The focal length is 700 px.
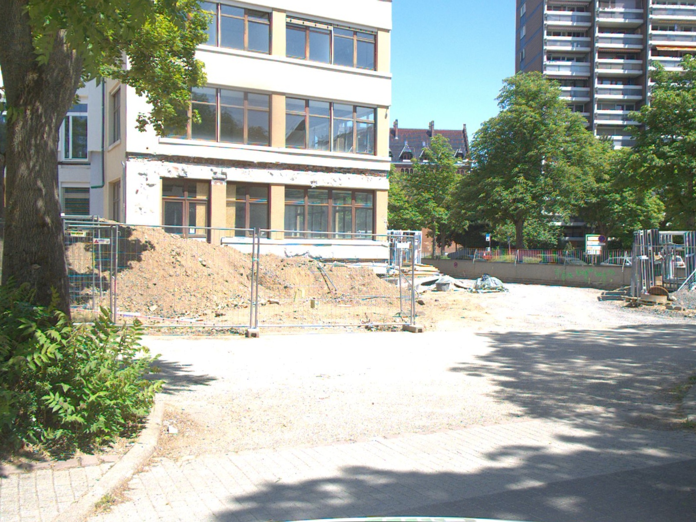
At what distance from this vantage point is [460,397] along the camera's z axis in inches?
310

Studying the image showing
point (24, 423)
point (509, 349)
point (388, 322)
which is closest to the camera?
point (24, 423)

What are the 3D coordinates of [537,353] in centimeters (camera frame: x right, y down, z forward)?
(317, 148, 1166)

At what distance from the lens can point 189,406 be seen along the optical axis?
23.5 feet

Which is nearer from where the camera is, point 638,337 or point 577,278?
point 638,337

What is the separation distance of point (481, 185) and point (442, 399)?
39535 millimetres

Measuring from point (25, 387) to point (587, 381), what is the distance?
6.59 metres

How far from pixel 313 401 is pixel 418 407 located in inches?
44.9

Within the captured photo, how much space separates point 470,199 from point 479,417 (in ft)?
132

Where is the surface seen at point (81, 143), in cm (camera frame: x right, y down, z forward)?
(-1621, -685, 4362)

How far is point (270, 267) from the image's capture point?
78.0 feet

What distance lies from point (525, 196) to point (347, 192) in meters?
13.4

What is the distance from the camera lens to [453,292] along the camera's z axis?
2951cm

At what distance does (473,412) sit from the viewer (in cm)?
722

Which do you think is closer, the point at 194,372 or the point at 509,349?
the point at 194,372

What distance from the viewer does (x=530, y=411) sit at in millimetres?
7193

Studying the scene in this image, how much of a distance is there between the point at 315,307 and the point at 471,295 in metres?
10.6

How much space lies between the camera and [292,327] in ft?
49.1

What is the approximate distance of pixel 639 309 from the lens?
70.7ft

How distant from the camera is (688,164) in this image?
3339 cm

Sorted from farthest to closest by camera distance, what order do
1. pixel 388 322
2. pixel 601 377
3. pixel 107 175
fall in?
pixel 107 175 > pixel 388 322 > pixel 601 377

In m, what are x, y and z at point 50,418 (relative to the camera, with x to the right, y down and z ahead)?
(-2.27, 1.15, 5.50)
